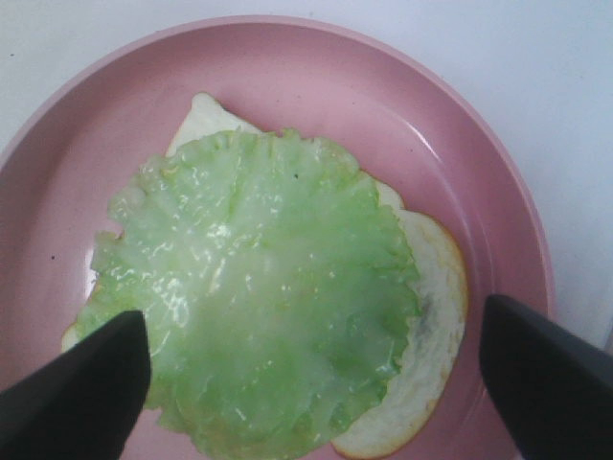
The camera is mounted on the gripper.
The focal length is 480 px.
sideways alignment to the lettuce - Left 15mm.
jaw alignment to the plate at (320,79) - Right 8mm, then up 53mm.
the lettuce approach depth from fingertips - 52mm.
